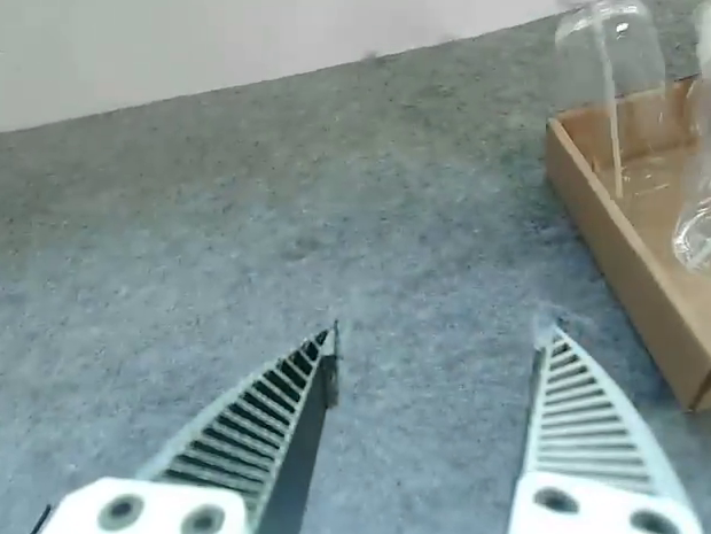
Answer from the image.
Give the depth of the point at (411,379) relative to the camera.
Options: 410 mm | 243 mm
243 mm
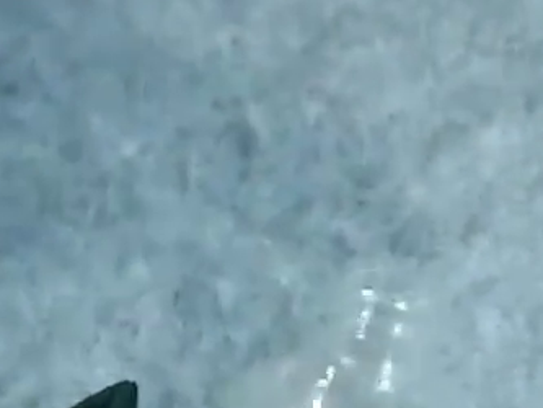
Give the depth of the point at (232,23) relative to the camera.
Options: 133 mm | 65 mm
133 mm
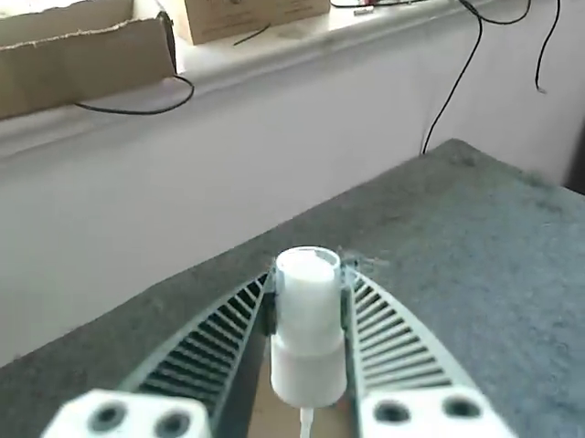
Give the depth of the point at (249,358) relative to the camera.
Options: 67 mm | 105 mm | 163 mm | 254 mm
105 mm
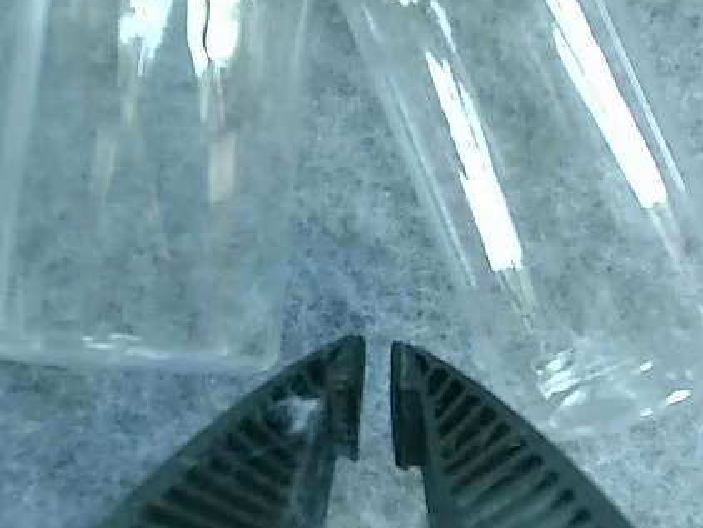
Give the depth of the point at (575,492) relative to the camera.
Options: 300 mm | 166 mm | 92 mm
92 mm
